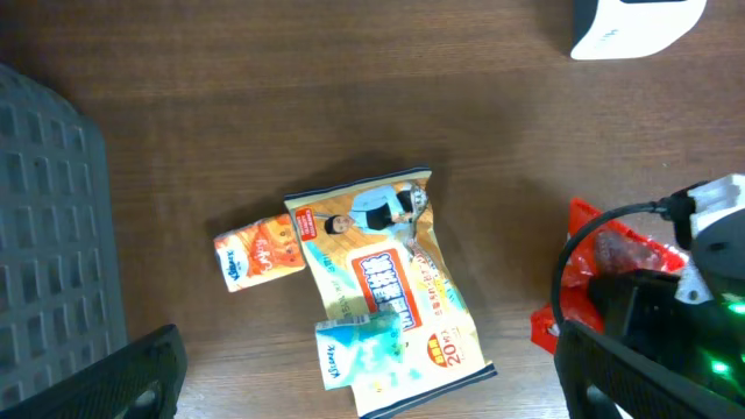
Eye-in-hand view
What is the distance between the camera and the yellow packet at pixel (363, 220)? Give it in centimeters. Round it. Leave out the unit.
33
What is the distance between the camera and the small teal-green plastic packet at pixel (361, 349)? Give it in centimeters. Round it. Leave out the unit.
32
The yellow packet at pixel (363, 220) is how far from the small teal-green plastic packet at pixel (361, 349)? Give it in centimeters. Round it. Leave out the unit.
11
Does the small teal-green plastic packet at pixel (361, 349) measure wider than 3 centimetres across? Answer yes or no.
Yes
